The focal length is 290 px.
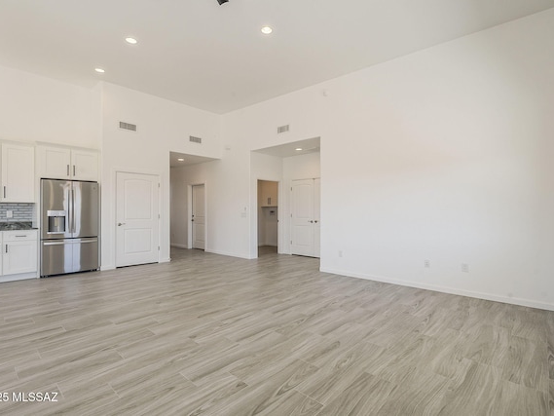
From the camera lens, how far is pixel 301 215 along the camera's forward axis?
8008mm

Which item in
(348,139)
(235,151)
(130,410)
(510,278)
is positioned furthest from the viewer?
(235,151)

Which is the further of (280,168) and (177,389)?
(280,168)

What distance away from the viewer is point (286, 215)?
8.28 m

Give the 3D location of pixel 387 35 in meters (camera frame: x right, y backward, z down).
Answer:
(1.62, -4.25, -2.53)

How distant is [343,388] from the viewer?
2043mm

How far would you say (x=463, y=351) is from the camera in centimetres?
257

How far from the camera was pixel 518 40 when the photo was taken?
380 centimetres

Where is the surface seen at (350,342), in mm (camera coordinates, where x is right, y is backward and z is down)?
(692, -2730, 1270)

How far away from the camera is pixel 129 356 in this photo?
2.50 meters

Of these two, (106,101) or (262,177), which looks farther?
(262,177)

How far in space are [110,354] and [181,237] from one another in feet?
25.2

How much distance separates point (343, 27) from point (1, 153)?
608 cm

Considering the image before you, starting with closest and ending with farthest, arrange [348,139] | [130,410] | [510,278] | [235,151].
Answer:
[130,410] < [510,278] < [348,139] < [235,151]

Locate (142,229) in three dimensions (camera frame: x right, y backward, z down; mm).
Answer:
(-3024, -6647, 486)

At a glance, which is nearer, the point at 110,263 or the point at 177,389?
the point at 177,389

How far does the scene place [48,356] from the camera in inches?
99.5

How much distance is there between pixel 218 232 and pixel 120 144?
131 inches

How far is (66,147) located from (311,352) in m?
5.90

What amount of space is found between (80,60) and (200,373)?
5640 millimetres

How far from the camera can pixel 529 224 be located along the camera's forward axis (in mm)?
3697

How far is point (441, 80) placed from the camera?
4.42 meters

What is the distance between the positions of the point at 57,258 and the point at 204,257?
310 cm
